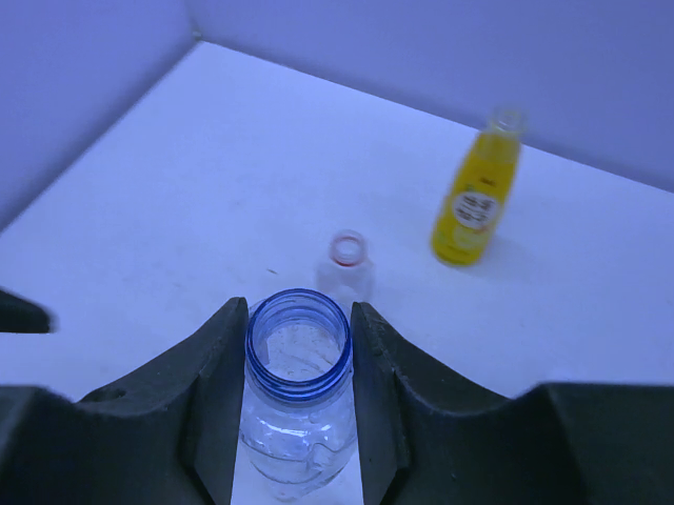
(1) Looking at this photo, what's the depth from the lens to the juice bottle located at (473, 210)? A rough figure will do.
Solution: About 489 mm.
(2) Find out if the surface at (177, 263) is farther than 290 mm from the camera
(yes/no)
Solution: Yes.
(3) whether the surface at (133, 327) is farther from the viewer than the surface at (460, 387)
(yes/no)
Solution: Yes.
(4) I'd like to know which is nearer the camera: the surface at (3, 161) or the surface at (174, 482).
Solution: The surface at (174, 482).
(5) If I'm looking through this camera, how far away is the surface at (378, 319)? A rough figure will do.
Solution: About 123 mm.
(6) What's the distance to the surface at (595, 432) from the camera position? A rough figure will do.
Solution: About 33 mm.
